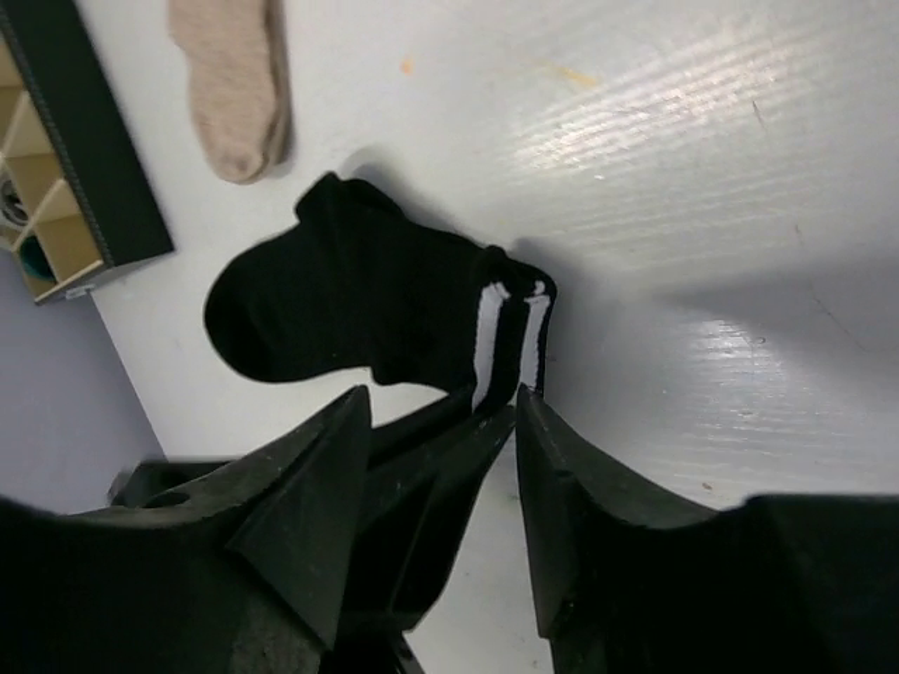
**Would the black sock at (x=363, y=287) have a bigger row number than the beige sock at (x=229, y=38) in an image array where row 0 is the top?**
Yes.

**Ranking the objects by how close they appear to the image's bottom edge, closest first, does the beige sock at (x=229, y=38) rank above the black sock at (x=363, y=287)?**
No.

